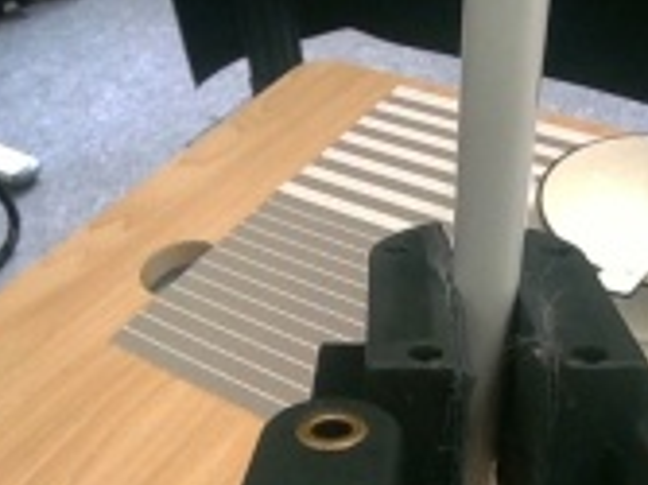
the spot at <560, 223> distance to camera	40.2 cm
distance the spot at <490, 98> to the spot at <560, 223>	33.9 cm
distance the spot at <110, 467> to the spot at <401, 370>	34.7 cm
